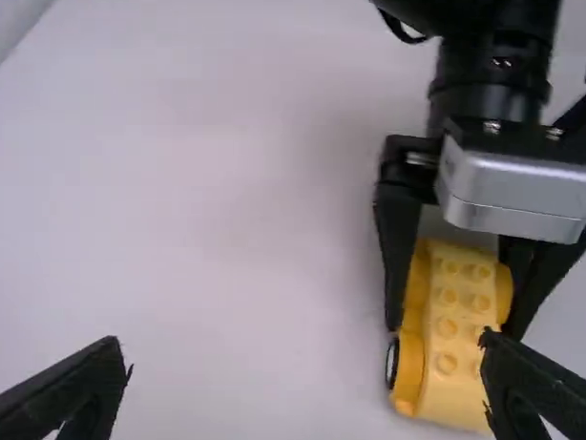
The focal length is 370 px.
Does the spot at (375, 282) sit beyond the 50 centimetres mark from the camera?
No.
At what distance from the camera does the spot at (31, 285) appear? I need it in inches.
9.8 inches.
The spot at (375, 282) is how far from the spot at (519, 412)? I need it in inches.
6.0 inches.
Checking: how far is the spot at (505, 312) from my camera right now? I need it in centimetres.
18.7 centimetres.
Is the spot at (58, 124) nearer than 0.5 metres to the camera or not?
Yes.
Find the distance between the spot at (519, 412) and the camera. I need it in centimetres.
8.0 centimetres.
